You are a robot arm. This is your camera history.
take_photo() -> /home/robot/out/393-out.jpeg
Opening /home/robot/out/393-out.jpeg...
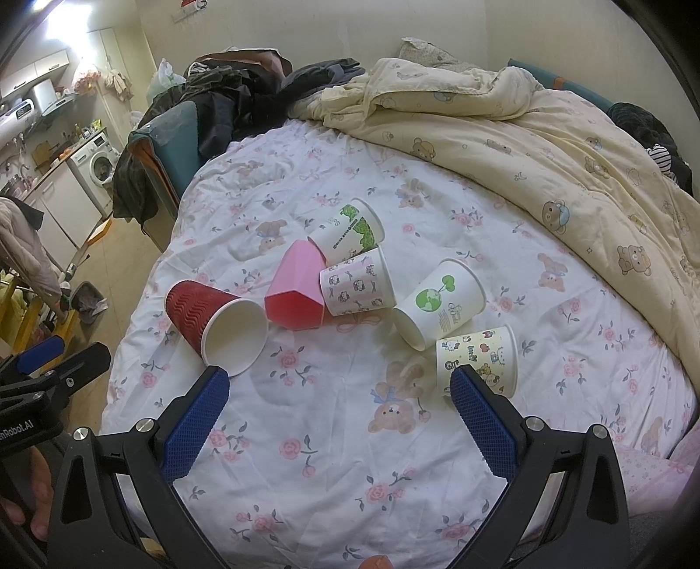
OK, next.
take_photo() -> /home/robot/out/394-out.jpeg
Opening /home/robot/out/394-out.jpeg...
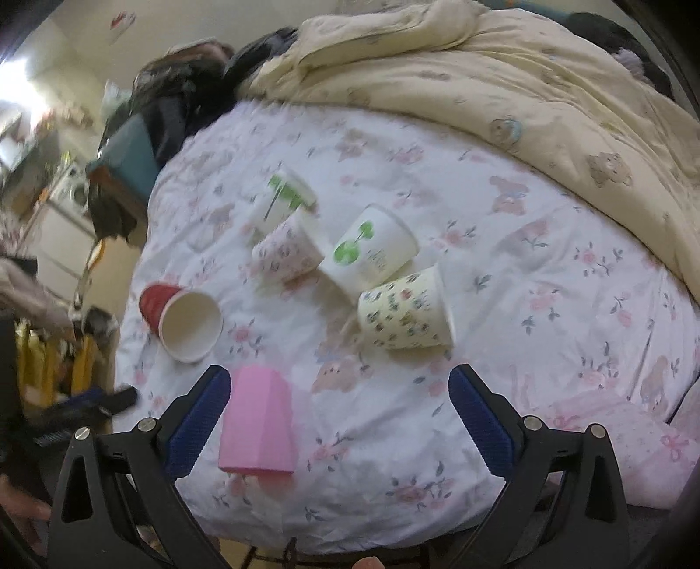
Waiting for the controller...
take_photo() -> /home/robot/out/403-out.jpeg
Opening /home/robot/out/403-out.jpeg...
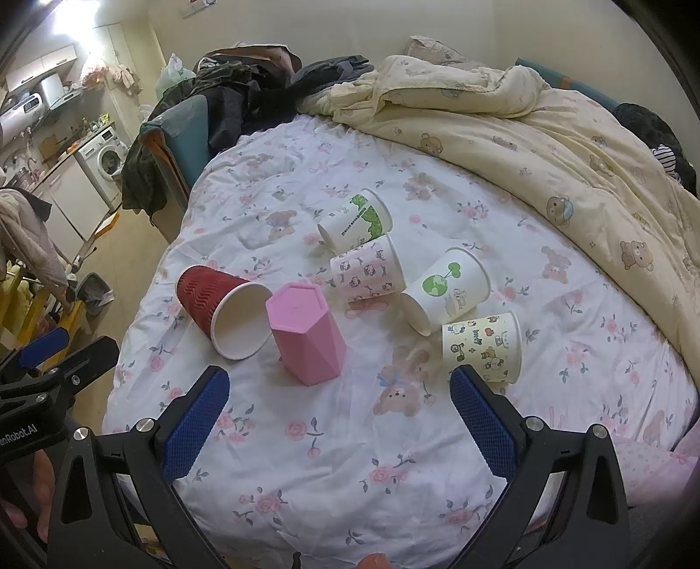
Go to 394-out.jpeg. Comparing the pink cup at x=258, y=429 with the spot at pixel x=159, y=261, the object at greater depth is the spot at pixel x=159, y=261.
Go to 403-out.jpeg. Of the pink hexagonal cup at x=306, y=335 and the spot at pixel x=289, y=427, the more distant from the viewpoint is the spot at pixel x=289, y=427.
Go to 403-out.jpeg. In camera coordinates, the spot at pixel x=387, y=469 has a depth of 18.9 cm.
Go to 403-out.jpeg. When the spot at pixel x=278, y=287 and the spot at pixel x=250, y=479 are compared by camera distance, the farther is the spot at pixel x=278, y=287.
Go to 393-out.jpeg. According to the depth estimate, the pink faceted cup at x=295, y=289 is 26.3 cm from the camera.
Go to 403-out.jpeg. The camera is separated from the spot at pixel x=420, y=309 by 24.4 cm.
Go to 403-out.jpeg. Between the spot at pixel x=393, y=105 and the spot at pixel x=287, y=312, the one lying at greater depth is the spot at pixel x=393, y=105.
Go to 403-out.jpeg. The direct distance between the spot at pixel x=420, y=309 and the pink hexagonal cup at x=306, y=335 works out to 11.1 cm.
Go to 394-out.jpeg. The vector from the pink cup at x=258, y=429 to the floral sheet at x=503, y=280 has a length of 25.7 cm.
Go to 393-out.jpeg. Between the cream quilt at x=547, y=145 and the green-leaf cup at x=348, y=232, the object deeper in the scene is the cream quilt.
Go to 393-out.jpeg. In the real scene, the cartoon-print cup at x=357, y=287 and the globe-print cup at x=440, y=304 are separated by 8.4 cm, point to point.
